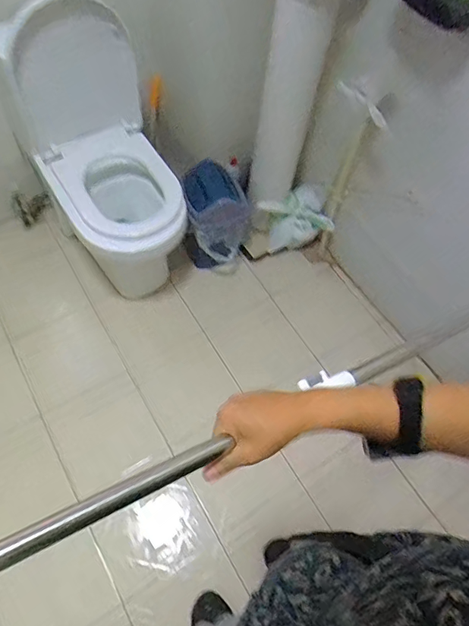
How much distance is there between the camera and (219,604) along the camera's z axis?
1.143 metres

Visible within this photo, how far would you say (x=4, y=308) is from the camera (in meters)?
1.498

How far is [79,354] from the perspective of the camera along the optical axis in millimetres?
1424

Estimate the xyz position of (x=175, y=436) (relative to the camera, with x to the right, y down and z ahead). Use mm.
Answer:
(-178, 374, 1345)

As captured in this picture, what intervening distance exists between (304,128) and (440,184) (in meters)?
0.423

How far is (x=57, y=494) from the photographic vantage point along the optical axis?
124.6 centimetres

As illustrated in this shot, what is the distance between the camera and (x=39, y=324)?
4.837 ft

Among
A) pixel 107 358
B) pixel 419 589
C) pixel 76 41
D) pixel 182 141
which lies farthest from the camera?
pixel 182 141

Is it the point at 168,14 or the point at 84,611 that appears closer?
the point at 84,611

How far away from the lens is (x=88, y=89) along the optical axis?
120.9 cm

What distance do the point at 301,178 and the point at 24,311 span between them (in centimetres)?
102.6

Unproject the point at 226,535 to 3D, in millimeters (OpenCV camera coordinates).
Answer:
(-22, 620, 1240)

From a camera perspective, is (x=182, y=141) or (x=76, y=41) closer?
(x=76, y=41)

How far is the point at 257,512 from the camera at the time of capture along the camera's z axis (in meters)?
1.262

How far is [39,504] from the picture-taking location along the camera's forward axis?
4.032 ft

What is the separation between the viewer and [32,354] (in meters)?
1.421

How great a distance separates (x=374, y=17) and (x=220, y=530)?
54.89 inches

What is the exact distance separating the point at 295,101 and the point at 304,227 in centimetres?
44.1

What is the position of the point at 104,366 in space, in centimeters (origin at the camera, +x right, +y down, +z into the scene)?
(-41.8, 17.2, 142.5)

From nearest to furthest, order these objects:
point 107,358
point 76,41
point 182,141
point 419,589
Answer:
point 419,589 < point 76,41 < point 107,358 < point 182,141

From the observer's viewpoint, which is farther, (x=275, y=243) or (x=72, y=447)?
(x=275, y=243)

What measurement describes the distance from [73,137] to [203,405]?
88.3cm

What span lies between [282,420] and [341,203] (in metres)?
1.142
